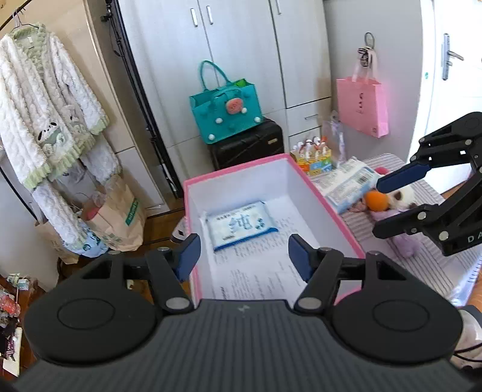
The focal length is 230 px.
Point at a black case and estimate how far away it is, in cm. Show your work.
Location: (261, 140)
Edges: (210, 152), (282, 133)
Size in the image = sqrt((282 - 210)^2 + (152 - 133)^2) = 74 px
Physical size: about 35.7 cm
Depth = focal length * physical size / size in the image = 230 * 35.7 / 74 = 111.0 cm
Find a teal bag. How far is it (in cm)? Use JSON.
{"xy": [226, 110], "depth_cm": 93.1}
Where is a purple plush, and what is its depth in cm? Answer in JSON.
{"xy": [407, 244], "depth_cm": 30.7}
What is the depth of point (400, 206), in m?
0.360
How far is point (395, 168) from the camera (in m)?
0.499
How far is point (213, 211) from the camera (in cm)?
46.3
